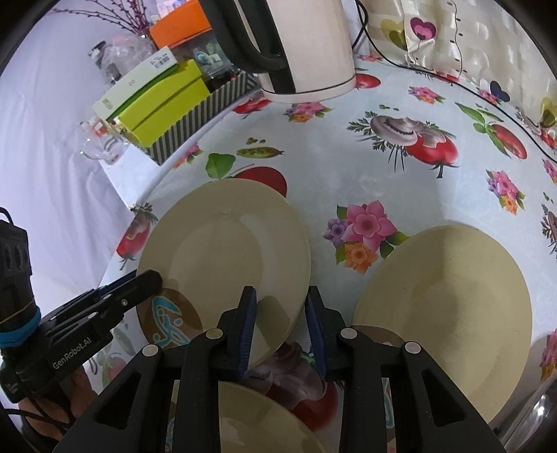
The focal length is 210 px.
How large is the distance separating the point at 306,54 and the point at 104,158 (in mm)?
520

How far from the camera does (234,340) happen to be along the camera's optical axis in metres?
0.075

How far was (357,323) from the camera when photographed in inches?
4.10

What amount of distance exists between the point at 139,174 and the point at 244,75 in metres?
0.243

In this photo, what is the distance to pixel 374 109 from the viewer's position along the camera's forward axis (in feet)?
0.660

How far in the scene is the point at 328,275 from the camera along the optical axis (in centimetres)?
14.0

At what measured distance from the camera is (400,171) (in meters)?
0.157

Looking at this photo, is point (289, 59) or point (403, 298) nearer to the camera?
point (403, 298)

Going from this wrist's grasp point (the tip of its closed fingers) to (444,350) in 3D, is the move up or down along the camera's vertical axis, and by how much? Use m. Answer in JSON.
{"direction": "down", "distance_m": 0.033}

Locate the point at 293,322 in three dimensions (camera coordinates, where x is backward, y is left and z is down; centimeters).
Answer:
(-11.1, -0.9, 4.7)

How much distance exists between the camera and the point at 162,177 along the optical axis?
0.875ft

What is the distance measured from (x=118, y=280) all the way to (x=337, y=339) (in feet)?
0.583

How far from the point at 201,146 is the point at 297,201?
17.3cm

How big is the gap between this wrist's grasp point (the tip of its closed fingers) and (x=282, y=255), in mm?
25

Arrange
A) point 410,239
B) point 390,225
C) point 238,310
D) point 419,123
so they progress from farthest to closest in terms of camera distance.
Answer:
1. point 419,123
2. point 390,225
3. point 410,239
4. point 238,310

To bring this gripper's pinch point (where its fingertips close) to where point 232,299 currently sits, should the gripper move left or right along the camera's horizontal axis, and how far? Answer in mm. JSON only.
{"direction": "left", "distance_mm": 31}

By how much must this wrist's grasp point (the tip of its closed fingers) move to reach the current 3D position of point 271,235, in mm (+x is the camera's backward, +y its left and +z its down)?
(-9, 5, -37)

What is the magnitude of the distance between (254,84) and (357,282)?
36.2 cm

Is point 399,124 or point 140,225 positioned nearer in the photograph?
point 399,124

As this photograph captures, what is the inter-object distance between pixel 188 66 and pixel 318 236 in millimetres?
323

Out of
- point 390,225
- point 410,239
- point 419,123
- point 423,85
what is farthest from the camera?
point 423,85

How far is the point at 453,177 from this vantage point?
0.455 feet

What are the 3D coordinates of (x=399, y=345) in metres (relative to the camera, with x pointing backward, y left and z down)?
(-0.097, -0.070, 0.062)

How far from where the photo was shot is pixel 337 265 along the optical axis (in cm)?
14.1

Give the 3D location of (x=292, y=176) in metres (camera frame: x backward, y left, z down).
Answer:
(-0.186, -0.013, -0.055)

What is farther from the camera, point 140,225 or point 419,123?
point 140,225

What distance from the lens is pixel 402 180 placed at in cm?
15.3
